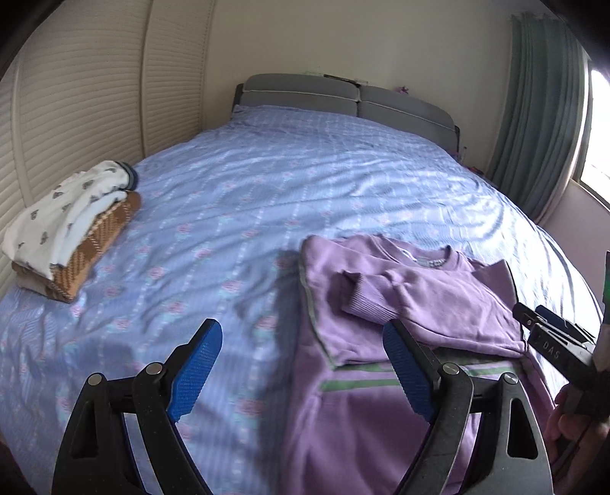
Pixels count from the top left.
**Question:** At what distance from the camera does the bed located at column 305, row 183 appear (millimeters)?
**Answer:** Close to 479 millimetres.

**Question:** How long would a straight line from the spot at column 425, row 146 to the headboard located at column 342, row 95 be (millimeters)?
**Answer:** ~753 millimetres

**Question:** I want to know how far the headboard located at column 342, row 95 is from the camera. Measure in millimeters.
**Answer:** About 1461 millimetres.

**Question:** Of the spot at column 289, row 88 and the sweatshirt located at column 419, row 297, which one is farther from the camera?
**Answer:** The spot at column 289, row 88 sits farther back.

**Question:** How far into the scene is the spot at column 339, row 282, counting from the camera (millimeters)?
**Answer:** It's roughly 251 millimetres from the lens.

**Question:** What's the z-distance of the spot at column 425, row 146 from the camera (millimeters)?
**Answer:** It's about 1223 millimetres away.

